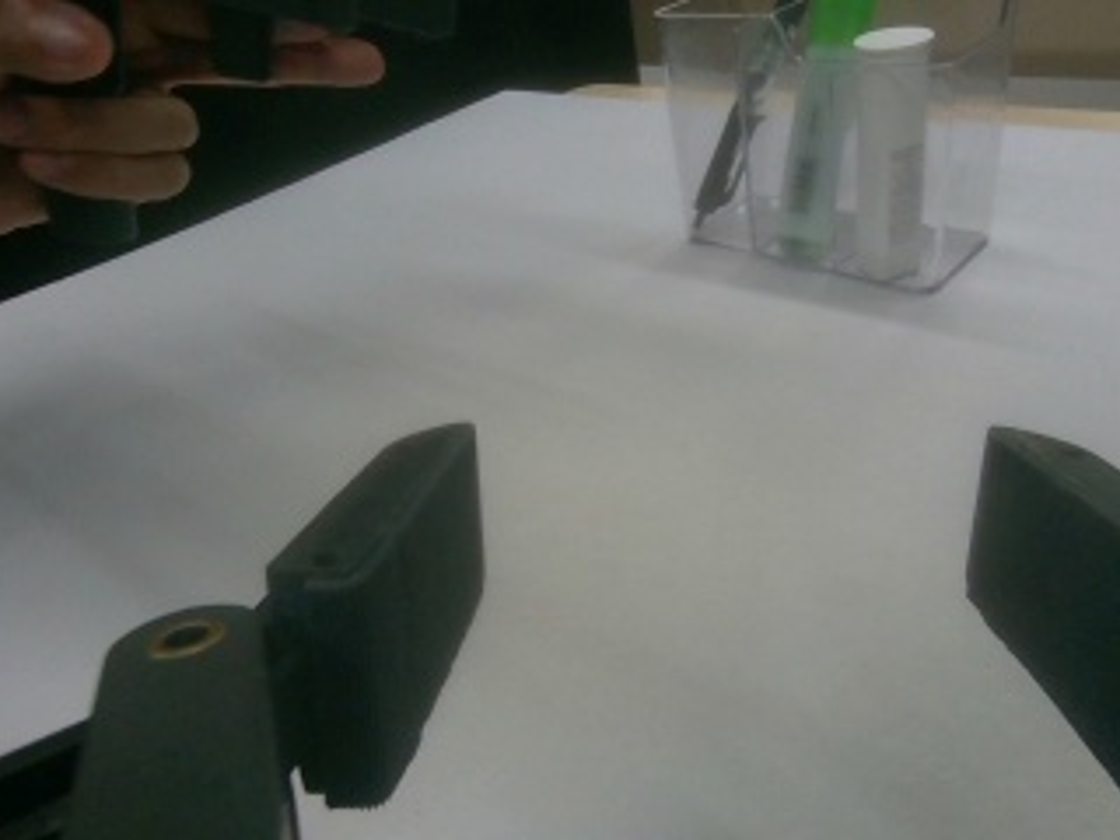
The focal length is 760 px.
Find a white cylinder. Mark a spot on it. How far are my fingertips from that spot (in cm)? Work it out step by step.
Where the fingertips would meet: at (716, 464), depth ~ 11.2 cm
White cylinder: at (887, 162), depth ~ 27.9 cm
Forward = object depth - fingertip depth = 27.9 - 11.2 = 16.7 cm
Right of the fingertips ~ 7.6 cm
Down from the fingertips ~ -10.1 cm
Distance = sqrt(forward**2 + right**2 + down**2) = sqrt(16.7**2 + 7.6**2 + (-10.1)**2) = 20.9 cm
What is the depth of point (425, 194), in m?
0.480
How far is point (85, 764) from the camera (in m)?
0.051
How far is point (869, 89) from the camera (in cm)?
26.6
